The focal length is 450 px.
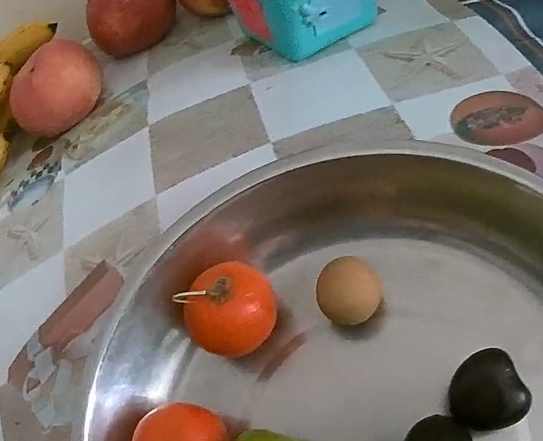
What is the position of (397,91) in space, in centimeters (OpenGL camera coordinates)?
(6.3, 7.2, -22.9)

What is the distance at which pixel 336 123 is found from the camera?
0.227 metres

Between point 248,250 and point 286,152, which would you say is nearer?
point 248,250

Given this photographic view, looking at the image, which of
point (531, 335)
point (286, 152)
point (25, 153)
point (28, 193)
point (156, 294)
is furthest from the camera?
point (25, 153)

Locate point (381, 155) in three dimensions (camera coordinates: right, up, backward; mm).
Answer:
(41, 26, -170)

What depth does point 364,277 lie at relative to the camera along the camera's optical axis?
6.28 inches

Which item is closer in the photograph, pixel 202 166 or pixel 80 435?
pixel 80 435

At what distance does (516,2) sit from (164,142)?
0.247 m

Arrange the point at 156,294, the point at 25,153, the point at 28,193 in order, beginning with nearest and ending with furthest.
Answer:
the point at 156,294
the point at 28,193
the point at 25,153

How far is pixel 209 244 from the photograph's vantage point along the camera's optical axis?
0.596ft

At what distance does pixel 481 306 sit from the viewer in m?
0.156

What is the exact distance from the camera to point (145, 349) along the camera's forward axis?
0.567 feet

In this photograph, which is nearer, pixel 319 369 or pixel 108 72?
pixel 319 369

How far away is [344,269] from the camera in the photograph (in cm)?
16.1

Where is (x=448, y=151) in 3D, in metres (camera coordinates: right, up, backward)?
(0.065, 0.029, -0.162)

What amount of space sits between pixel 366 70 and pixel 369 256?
0.122 m

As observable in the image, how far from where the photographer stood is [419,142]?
16.8 centimetres

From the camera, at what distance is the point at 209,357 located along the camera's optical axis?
0.179 meters

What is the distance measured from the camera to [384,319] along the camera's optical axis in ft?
0.546

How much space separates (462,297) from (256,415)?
3.67 inches

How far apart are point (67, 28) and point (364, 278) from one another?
15.19 inches

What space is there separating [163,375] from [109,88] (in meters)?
0.236

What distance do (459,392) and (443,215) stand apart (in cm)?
7.2
